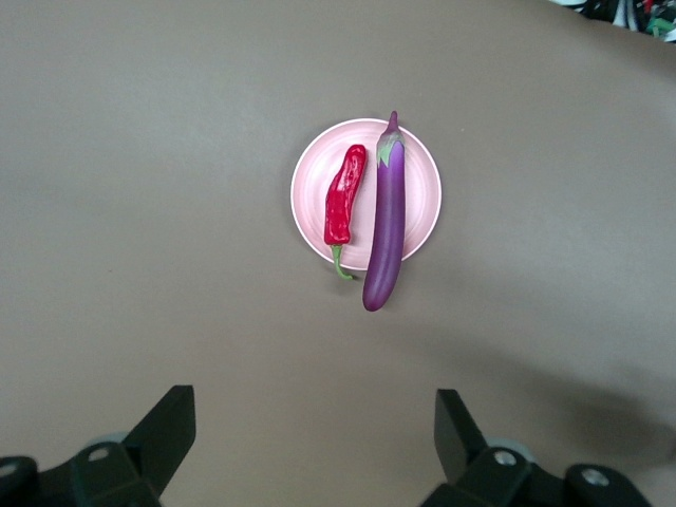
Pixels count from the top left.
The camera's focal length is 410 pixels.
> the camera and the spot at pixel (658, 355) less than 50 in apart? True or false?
true
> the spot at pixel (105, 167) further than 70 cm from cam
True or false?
false
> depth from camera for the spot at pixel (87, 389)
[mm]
613 mm
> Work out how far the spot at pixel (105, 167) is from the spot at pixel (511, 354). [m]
0.637 m
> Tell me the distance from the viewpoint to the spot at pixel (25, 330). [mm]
603 mm
